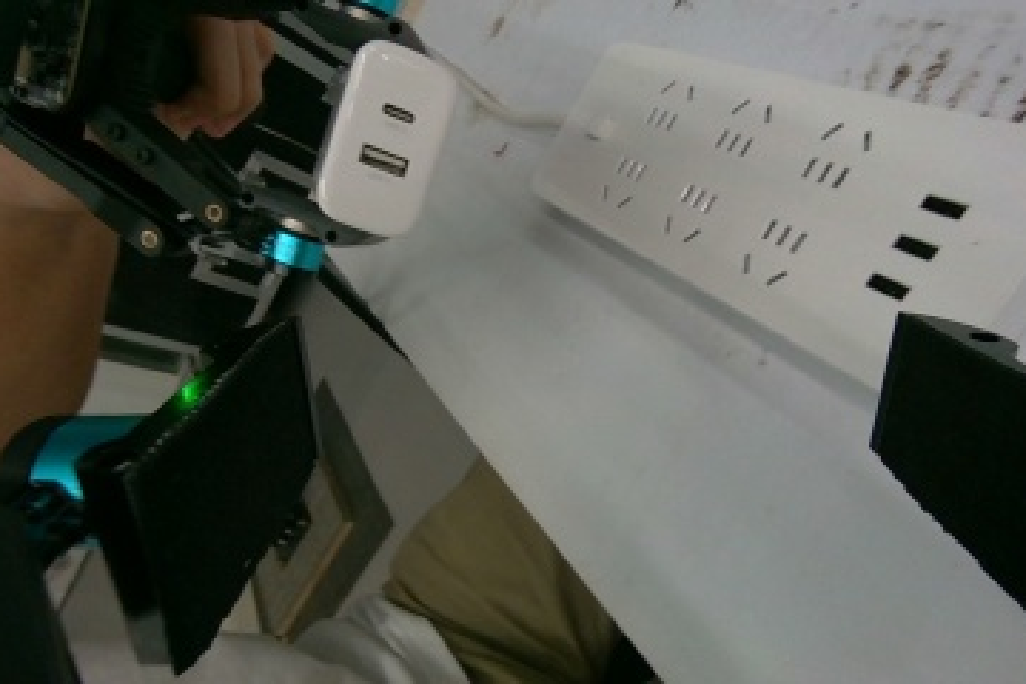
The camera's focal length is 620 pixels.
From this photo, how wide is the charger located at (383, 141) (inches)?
About 1.0 inches
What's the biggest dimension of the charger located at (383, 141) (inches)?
About 1.8 inches
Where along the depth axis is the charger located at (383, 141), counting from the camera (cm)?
About 15.8 centimetres
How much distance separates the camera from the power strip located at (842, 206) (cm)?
About 20.5 centimetres
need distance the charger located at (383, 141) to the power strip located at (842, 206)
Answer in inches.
About 5.9 inches
